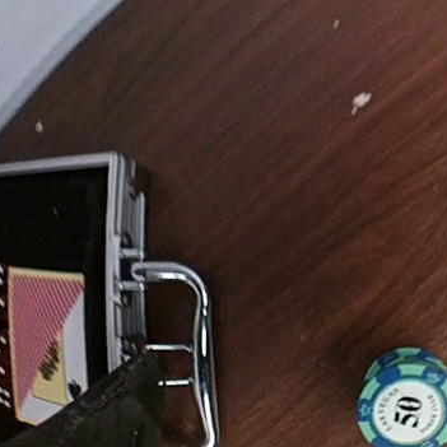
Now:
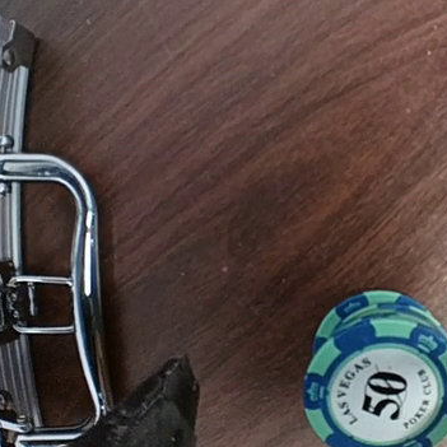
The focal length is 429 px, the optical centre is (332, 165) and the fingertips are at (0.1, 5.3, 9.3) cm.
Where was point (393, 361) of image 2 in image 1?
[412, 390]
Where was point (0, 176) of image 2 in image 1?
[141, 278]
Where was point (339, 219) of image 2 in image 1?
[379, 302]
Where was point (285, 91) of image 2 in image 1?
[339, 218]
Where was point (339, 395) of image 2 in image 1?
[379, 412]
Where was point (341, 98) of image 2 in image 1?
[377, 221]
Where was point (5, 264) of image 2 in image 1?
[138, 337]
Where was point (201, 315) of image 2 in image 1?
[286, 368]
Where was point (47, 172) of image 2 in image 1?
[174, 276]
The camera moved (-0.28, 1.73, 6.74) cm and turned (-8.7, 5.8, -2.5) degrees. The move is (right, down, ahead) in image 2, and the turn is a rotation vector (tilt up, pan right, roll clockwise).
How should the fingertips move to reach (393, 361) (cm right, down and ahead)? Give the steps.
Same point in image 1: (412, 390)
Lens distortion: too large to triangulate
Depth by eye ~ 9.5 cm
Right of the camera ~ 1.4 cm
Down from the camera ~ 4.7 cm
Offset = (right, down, depth) - fingertips = (1.4, 4.7, 9.5) - (0.1, 5.3, 9.3) = (1.3, -0.6, 0.2) cm
Between the fingers? yes
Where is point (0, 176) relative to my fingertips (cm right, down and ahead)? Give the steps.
Same point in image 1: (141, 278)
Lens distortion: too large to triangulate
Depth by eye ~ 10.8 cm
Right of the camera ~ -10.5 cm
Down from the camera ~ 0.3 cm
Offset = (right, down, depth) - fingertips = (-10.5, 0.3, 10.8) - (0.1, 5.3, 9.3) = (-10.6, -5.0, 1.5) cm
Between the fingers? no
